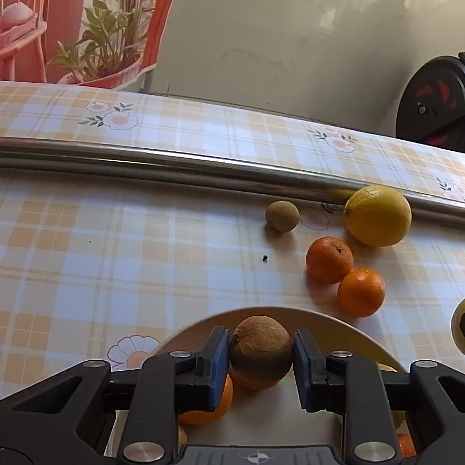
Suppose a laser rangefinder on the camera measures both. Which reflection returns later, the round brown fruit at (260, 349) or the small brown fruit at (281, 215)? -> the small brown fruit
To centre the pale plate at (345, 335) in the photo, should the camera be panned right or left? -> right
